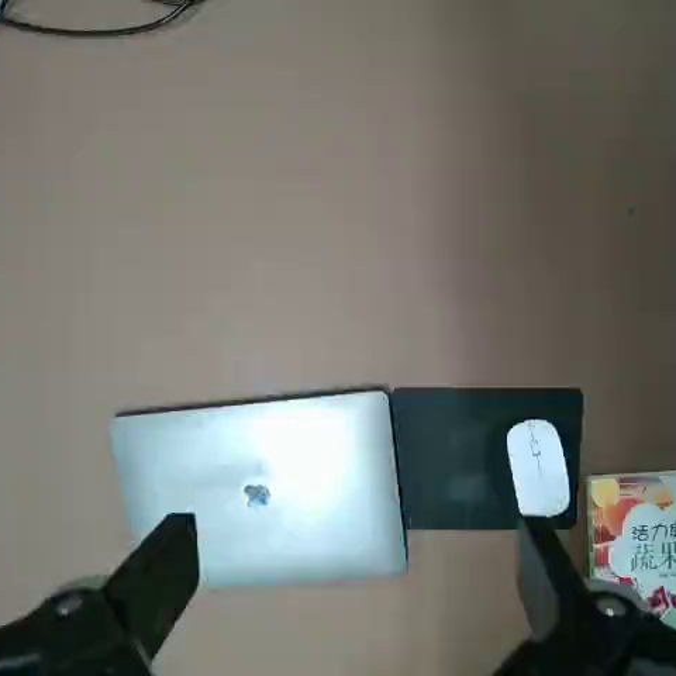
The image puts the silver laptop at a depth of 59.5cm.
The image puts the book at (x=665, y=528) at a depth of 60.1cm.
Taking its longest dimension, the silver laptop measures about 30.1cm.
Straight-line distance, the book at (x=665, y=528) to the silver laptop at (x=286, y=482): 42.2cm.
